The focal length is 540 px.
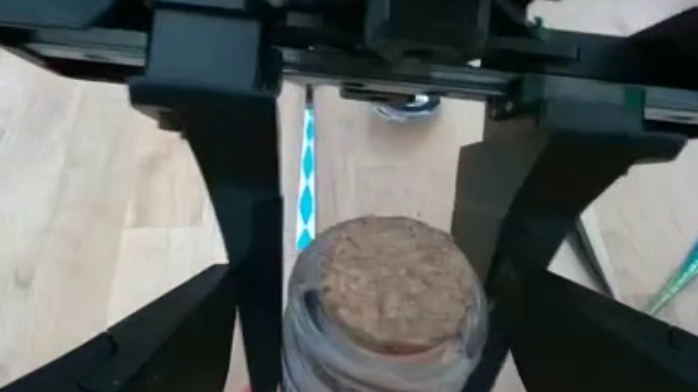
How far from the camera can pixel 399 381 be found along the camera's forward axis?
3.75 inches

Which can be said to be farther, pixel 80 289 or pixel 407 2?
pixel 80 289

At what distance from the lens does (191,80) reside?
0.322ft

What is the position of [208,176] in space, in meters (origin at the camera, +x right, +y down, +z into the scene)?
(-0.029, -0.004, 0.108)

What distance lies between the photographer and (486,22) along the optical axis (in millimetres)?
98

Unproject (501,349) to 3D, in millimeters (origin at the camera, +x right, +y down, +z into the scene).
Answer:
(33, 33, 119)

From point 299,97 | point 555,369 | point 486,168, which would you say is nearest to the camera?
point 555,369

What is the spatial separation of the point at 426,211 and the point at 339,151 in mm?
67

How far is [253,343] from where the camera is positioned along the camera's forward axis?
0.12m

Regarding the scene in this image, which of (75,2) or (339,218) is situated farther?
(339,218)

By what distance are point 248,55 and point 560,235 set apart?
7.5cm

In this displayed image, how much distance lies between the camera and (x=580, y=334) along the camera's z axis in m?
0.08

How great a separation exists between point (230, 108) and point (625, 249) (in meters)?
0.29

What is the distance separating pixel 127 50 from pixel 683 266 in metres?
0.32

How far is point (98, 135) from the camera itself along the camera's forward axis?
0.34m

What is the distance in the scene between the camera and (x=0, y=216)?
313mm

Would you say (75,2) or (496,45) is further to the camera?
(496,45)

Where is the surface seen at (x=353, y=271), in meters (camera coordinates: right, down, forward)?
(0.001, 0.014, 0.101)

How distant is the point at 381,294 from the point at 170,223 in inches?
9.63

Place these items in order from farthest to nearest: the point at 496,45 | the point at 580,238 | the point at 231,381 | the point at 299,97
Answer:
the point at 299,97 → the point at 580,238 → the point at 231,381 → the point at 496,45

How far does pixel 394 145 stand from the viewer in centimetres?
34.9

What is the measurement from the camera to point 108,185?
326mm

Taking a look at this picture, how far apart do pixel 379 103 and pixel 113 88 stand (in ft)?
0.61
